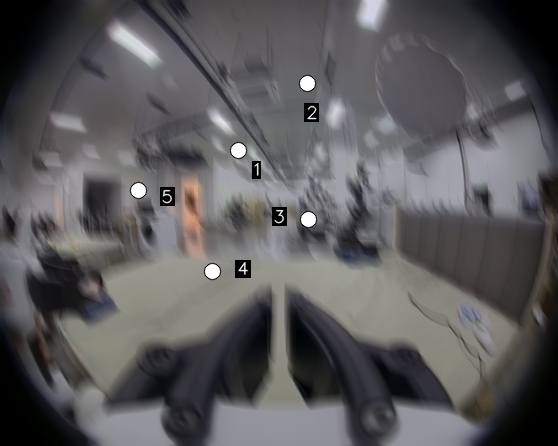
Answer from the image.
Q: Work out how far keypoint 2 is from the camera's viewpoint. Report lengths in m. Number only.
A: 4.10
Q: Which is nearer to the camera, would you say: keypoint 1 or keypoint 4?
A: keypoint 4
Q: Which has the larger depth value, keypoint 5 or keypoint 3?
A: keypoint 5
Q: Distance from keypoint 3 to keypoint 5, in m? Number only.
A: 7.19
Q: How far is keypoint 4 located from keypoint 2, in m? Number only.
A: 5.96
